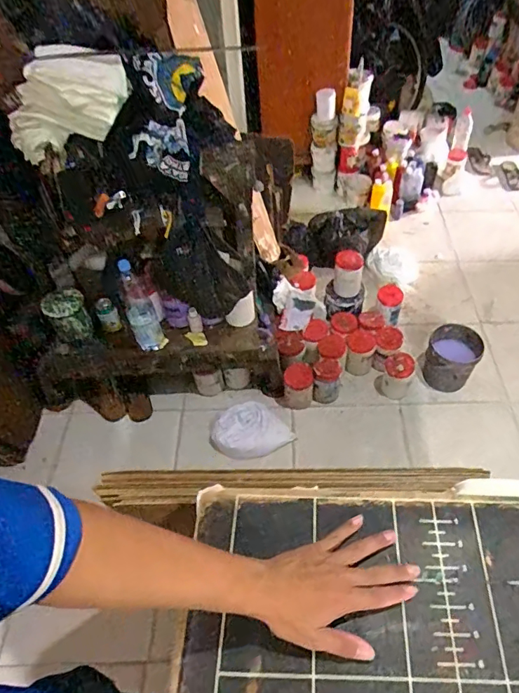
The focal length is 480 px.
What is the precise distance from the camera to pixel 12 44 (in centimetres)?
137.8

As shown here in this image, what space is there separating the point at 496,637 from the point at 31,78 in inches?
55.13

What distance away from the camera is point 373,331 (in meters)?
1.80

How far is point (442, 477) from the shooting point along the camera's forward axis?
2.265 feet

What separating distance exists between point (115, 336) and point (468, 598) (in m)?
1.40

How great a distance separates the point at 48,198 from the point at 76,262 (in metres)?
0.49

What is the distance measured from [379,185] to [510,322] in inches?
36.53

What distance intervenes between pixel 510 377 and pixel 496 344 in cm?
16.8

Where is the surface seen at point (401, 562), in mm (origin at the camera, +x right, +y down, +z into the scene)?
(169, 256, 536)

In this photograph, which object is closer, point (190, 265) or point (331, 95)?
point (190, 265)

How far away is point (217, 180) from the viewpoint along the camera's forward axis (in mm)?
1414

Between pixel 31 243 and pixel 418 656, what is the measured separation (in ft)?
5.31

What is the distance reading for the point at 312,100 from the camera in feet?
8.36

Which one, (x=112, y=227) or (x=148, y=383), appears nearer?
(x=112, y=227)

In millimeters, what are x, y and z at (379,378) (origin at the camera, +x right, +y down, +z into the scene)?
(465, 127, 1805)

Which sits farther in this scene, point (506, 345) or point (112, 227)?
point (506, 345)

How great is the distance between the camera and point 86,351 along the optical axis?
169.2 cm

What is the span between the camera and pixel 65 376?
1745mm

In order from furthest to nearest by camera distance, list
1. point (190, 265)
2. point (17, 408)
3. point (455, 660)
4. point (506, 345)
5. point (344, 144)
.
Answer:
point (344, 144) > point (506, 345) > point (17, 408) > point (190, 265) > point (455, 660)

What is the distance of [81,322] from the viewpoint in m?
1.63

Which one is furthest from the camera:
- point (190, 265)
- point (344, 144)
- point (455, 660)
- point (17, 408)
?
point (344, 144)

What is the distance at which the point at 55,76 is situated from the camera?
1153 mm

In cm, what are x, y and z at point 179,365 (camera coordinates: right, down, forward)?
(-27.8, 7.2, 171.8)
